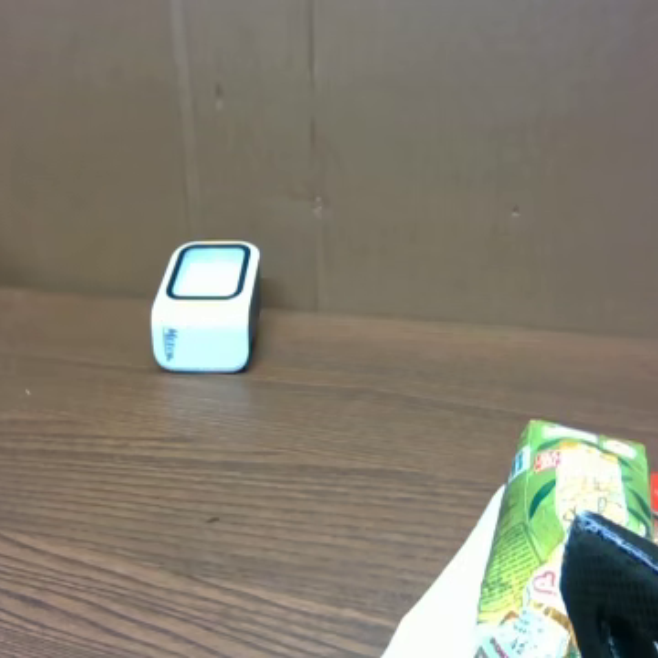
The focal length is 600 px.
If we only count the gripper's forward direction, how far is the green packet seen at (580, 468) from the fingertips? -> roughly 14.0 cm
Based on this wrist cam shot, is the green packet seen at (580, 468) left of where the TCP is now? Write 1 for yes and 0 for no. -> 0
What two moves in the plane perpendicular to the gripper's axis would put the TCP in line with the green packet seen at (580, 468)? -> 13.5 cm to the right and 9.4 cm down
